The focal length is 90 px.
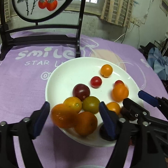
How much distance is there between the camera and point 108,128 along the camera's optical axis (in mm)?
80

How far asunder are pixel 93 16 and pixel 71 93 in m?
0.906

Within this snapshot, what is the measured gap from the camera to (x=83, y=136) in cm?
13.6

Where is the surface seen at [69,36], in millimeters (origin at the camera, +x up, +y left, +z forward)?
(192, 56, 315)

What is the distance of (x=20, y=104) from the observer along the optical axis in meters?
0.160

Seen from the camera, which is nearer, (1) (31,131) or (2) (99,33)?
(1) (31,131)

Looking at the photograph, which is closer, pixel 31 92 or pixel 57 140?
pixel 57 140

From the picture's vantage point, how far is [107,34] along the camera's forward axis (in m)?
0.898

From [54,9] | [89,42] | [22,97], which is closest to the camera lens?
[22,97]

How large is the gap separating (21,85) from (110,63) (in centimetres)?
28.2

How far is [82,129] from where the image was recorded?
0.422ft

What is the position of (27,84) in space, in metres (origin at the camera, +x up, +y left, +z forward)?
(-0.003, 0.148, 0.196)

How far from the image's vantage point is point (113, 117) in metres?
0.085

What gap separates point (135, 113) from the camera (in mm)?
110

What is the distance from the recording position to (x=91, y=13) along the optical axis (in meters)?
0.682

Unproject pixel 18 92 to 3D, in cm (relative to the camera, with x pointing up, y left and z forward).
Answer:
(-2.5, 16.4, 17.5)

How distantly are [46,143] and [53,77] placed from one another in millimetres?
150

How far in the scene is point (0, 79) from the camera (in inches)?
6.99

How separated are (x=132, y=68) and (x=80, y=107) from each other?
0.297m

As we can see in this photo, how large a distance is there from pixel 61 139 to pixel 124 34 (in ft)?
3.829

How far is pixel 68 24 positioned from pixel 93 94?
26.5cm

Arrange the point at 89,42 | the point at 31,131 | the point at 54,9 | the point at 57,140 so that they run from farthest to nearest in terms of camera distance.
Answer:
the point at 89,42
the point at 54,9
the point at 57,140
the point at 31,131

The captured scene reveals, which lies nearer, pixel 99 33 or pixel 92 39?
pixel 92 39
